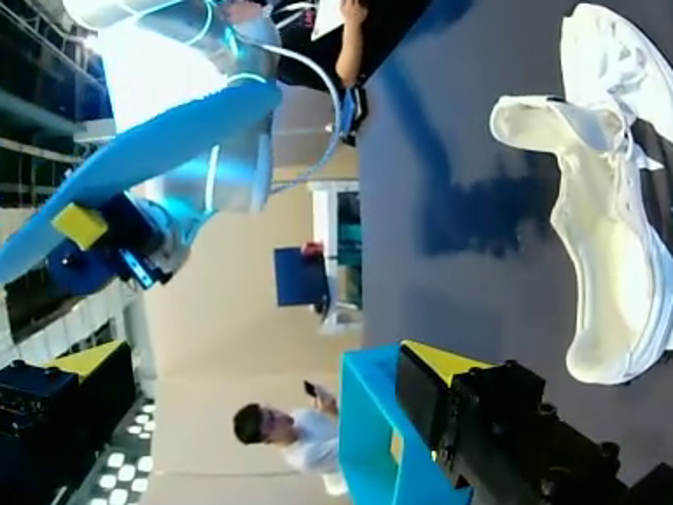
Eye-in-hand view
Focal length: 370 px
From the lens, the spot at (553, 55) is about 0.31 m away.
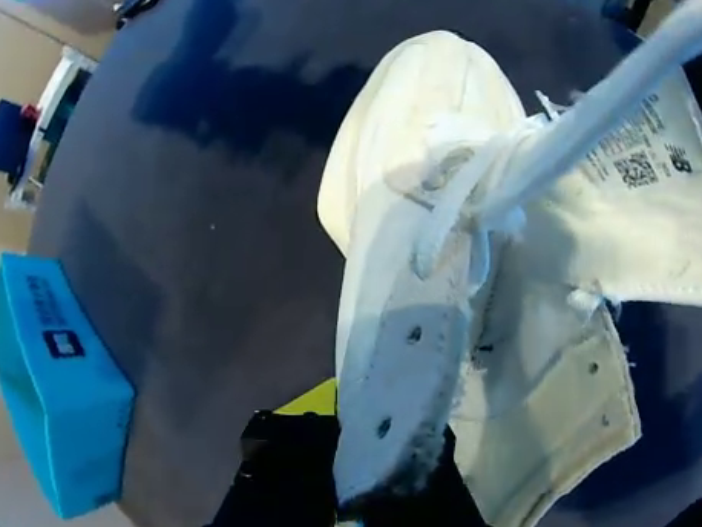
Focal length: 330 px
From the lens, the spot at (327, 14) is about 0.29 m away.
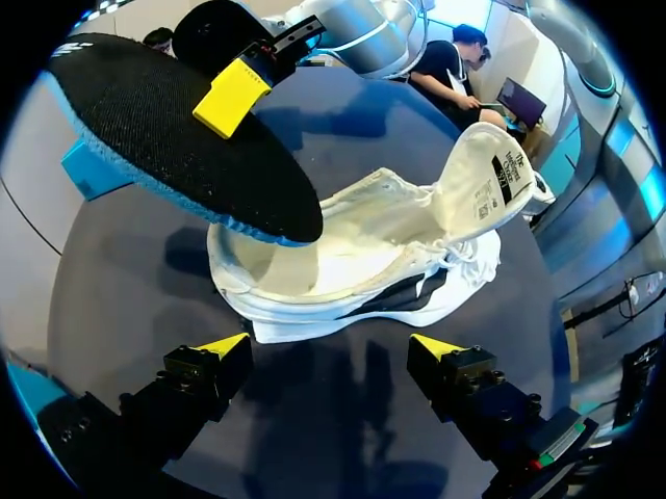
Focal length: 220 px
From the lens, the spot at (478, 267) is about 0.16 m away.
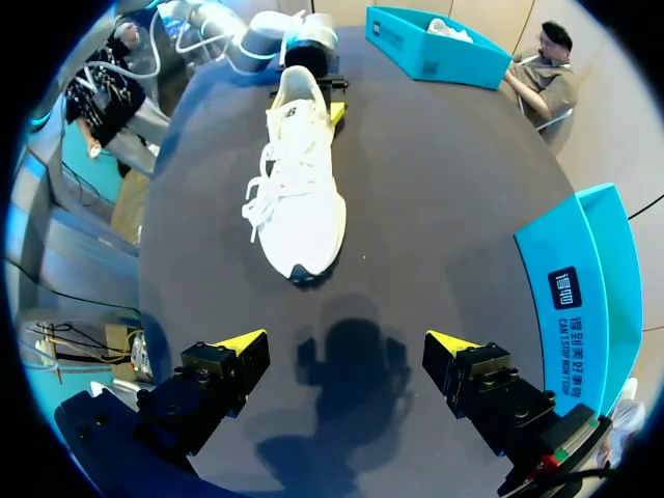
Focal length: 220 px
From the lens, the sneaker at pixel (302, 176) is about 0.22 m away.
